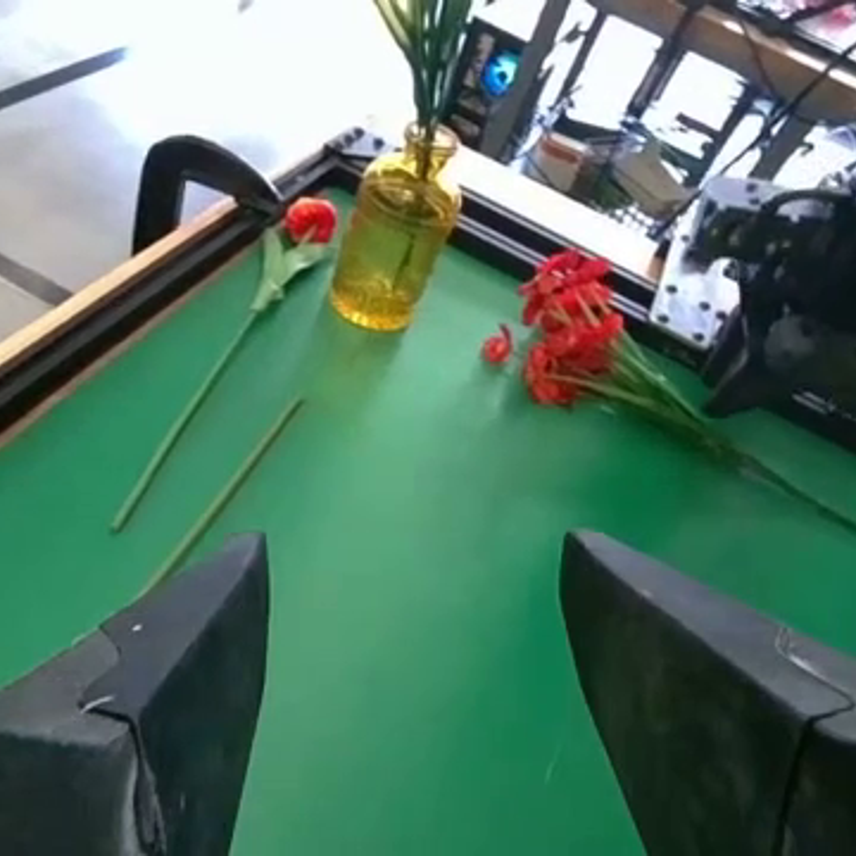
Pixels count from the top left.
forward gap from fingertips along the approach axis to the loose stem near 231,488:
264 mm.
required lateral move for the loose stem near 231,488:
Left.
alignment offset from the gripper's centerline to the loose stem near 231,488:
69 mm left, then 104 mm down.
